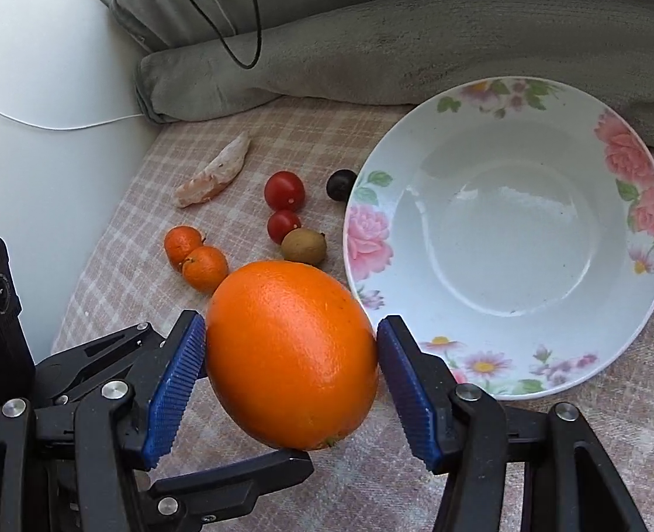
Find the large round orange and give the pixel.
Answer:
(291, 354)

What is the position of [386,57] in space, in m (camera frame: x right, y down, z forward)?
(0.046, -0.144, 0.220)

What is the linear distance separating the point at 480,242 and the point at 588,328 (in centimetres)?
7.9

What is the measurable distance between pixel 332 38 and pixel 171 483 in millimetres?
288

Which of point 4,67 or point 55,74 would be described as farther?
point 55,74

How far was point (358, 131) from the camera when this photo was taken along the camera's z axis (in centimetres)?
27.4

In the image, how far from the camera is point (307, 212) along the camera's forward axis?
0.27 meters

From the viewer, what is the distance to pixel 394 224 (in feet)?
0.67

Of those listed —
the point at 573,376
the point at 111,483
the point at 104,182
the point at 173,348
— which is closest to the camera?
the point at 111,483

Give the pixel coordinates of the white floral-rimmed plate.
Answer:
(633, 151)

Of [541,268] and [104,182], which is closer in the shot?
[541,268]

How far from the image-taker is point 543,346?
139mm

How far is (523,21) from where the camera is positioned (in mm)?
155

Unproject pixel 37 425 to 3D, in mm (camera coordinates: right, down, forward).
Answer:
(-66, 41, 59)

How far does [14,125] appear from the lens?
0.32 m

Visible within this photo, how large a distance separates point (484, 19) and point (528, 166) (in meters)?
0.10

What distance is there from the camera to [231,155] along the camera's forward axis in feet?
1.04

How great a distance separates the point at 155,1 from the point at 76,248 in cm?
37.4

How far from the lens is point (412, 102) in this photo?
245mm
